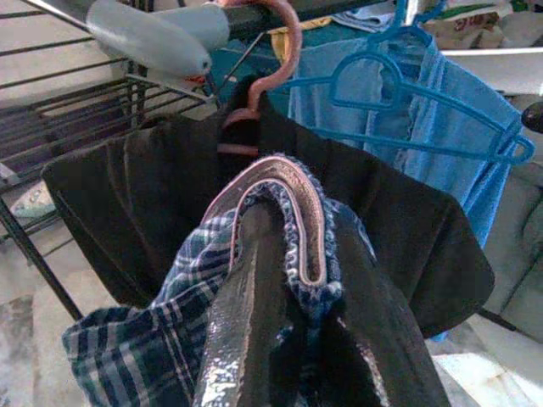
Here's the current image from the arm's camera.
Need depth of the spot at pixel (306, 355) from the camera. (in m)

0.062 m

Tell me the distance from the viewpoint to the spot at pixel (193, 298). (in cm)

11.7 cm

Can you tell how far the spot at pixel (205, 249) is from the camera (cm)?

11.7 cm

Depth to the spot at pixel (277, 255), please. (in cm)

6.6 cm

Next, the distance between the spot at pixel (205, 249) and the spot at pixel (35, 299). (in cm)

111.1 cm

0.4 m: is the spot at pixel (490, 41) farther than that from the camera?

Yes

